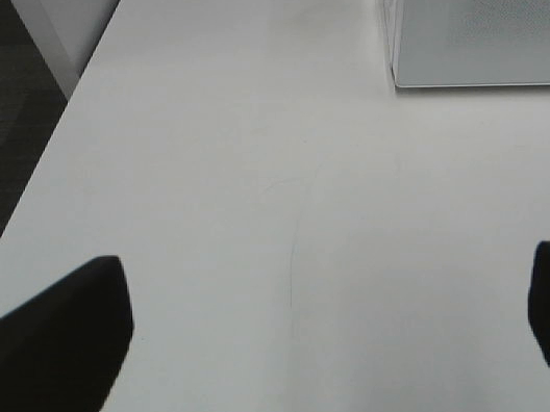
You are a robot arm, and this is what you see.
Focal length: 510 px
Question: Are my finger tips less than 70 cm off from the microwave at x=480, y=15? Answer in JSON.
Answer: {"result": true}

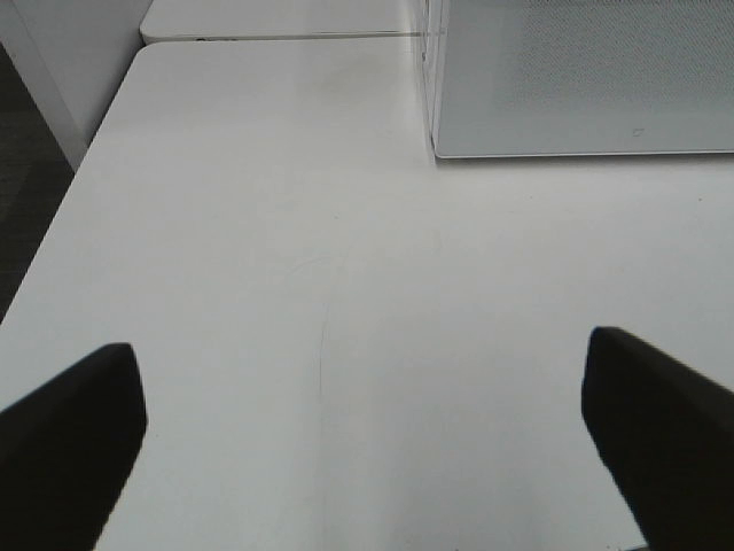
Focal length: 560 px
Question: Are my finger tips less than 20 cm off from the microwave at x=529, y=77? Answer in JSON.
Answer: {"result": false}

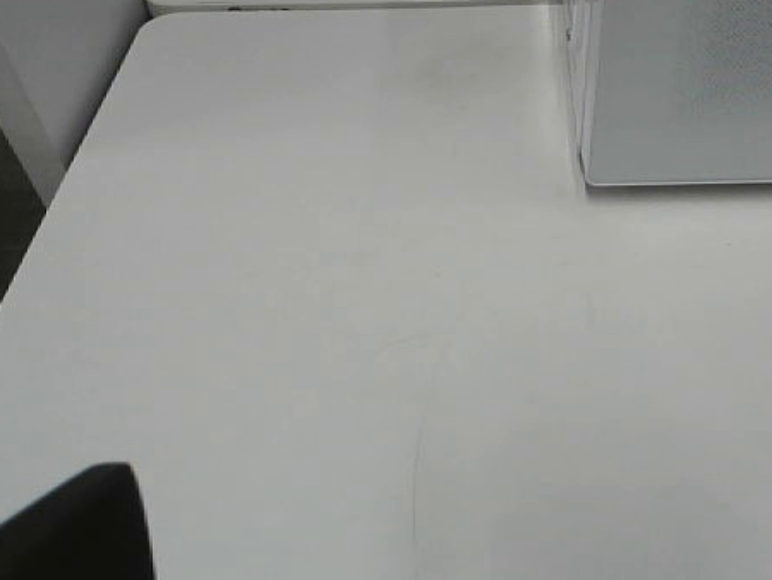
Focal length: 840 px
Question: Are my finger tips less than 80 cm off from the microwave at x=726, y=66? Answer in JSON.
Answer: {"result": true}

